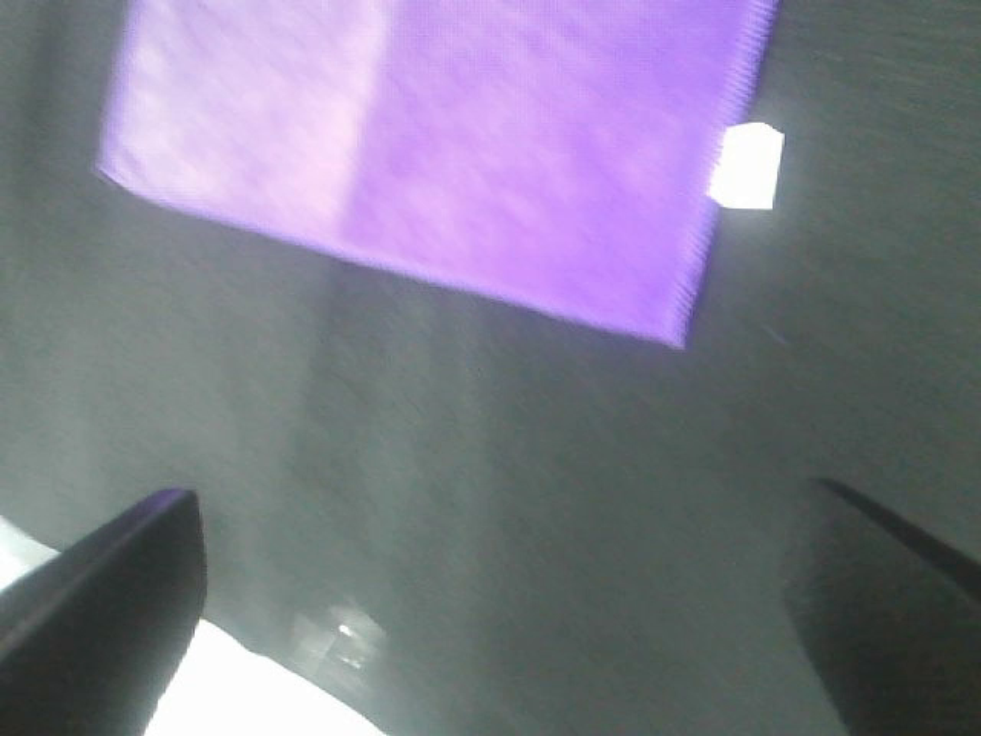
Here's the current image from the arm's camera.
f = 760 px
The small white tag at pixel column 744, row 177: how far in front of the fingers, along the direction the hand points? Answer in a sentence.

The axial distance from the jaws to the small white tag at pixel column 744, row 177 is 15.3 centimeters.

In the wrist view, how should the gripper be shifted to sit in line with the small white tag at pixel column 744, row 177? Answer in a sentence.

Relative to where the gripper currently aims, the small white tag at pixel column 744, row 177 lies 8.6 centimeters to the right and 3.2 centimeters up.

